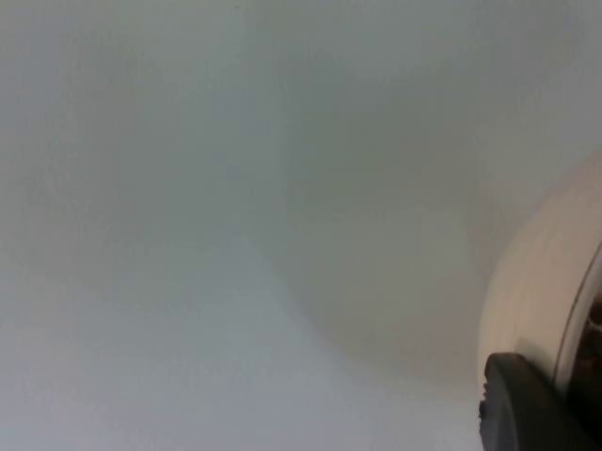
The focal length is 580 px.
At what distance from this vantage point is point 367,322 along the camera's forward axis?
206 mm

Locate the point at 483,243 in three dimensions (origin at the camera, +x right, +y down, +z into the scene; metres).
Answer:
(0.065, 0.003, 0.211)

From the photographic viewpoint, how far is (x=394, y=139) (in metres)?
0.20

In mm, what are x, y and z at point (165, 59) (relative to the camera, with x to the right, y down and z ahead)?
(-43, -54, 179)

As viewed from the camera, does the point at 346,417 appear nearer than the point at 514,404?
No

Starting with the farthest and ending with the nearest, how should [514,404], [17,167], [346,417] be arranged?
[346,417]
[17,167]
[514,404]

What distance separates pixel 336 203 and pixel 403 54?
0.181 feet

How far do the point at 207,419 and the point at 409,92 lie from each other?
132 mm

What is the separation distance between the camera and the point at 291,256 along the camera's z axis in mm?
198

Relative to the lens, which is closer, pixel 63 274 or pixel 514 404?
pixel 514 404

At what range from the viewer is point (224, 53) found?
18.2 cm

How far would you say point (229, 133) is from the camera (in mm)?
187

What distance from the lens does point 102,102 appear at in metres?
0.18

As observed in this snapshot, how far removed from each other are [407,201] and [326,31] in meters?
0.06

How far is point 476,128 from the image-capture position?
205 mm

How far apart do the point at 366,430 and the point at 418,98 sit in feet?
0.40

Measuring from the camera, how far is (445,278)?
0.21m

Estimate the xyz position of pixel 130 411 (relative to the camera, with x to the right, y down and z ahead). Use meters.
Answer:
(-0.058, 0.058, 0.193)

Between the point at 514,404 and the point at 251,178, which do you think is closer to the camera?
the point at 514,404

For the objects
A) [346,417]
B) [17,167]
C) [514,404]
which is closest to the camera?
[514,404]

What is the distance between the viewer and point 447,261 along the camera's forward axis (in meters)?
0.21

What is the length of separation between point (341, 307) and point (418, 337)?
3.1cm
